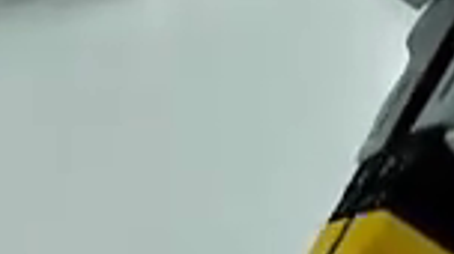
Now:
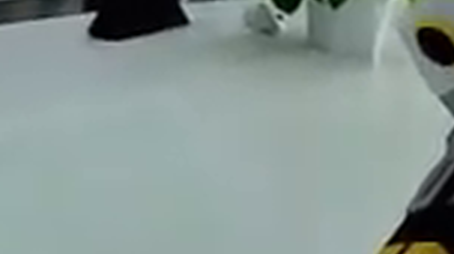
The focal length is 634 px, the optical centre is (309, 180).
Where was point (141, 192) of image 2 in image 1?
out of view
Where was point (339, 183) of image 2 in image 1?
[125, 166]
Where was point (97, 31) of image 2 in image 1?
out of view
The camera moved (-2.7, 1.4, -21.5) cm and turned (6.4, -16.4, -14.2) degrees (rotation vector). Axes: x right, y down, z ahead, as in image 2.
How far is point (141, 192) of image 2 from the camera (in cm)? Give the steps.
In image 1: out of view, so can't triangulate
Estimated depth ~ 48.4 cm
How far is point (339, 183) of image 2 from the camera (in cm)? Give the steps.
In image 1: (125, 166)
Lens distortion: too large to triangulate
Estimated depth ~ 52.9 cm
